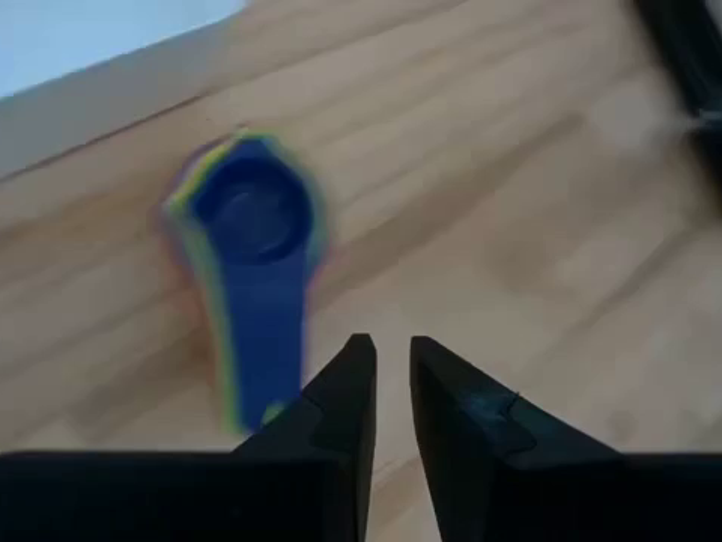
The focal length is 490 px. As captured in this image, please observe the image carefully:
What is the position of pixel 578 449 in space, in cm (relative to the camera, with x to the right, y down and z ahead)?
(2.7, 2.2, 6.0)

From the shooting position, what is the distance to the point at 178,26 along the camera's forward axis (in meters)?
0.23

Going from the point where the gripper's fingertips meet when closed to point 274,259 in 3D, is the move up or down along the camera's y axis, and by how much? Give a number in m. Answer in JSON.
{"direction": "up", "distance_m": 0.025}

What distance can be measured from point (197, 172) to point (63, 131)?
9.7 cm

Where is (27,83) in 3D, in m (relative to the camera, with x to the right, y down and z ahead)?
(-0.135, -0.076, 0.194)

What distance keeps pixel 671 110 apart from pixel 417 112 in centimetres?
26.4

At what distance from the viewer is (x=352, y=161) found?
317mm

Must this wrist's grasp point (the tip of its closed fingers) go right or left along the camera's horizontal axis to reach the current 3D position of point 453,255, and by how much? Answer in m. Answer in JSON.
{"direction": "right", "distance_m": 0.055}

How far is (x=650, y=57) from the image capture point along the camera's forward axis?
1.450 feet

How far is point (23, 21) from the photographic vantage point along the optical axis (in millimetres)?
253

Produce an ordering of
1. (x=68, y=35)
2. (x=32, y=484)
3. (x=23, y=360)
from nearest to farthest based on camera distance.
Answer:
(x=32, y=484), (x=23, y=360), (x=68, y=35)

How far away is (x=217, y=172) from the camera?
21.5cm

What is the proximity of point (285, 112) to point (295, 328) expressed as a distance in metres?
0.15

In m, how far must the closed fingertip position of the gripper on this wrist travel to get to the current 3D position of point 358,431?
0.05

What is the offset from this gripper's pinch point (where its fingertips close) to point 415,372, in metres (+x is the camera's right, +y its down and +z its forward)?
(0.002, 0.000, -0.013)

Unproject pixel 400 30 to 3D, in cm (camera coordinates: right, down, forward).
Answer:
(2.8, -17.1, 34.7)

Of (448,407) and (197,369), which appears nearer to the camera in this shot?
(448,407)

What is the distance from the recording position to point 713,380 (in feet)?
1.35

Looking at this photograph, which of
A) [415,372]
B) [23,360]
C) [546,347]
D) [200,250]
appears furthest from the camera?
[546,347]

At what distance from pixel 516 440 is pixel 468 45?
365 mm

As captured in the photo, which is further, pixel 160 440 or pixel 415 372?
pixel 160 440

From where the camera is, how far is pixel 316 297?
295 mm

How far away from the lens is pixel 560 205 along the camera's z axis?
376mm

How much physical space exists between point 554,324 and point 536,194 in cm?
9.7

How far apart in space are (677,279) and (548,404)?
174mm

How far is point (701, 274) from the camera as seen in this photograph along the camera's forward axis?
42.5 centimetres
